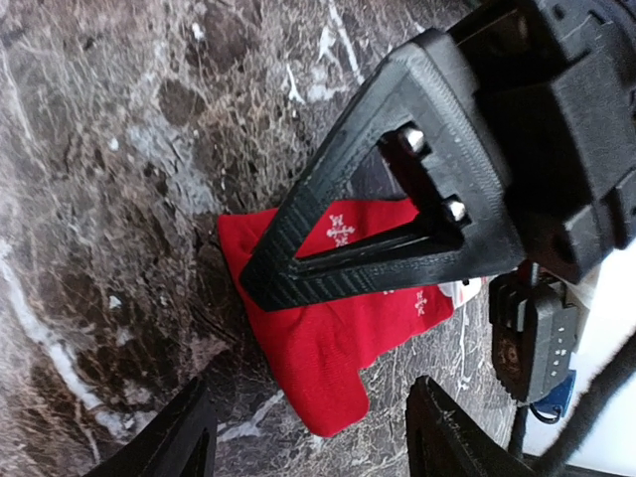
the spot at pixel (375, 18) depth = 7in.
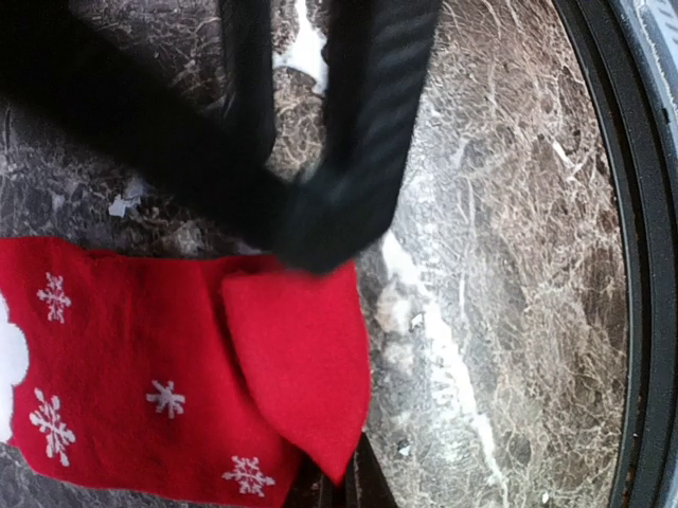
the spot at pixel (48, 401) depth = 3in.
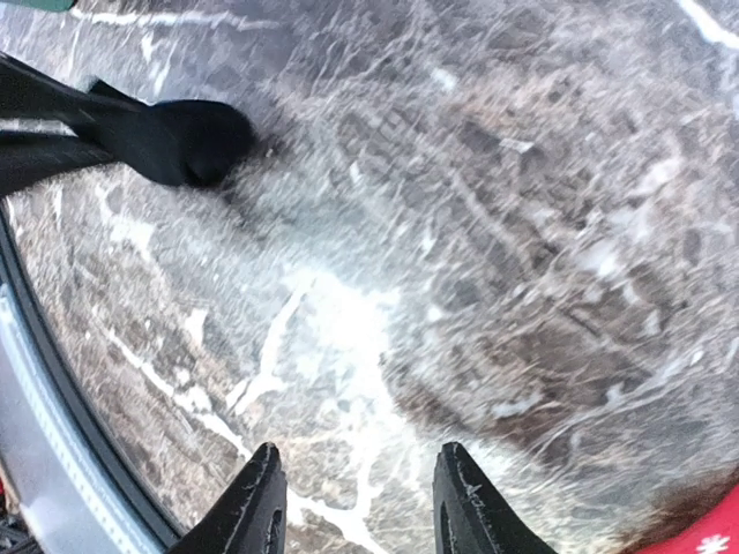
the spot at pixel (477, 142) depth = 4in.
